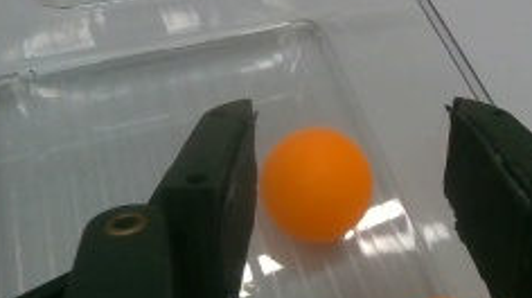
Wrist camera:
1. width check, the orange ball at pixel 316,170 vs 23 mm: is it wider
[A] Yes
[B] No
[A] Yes
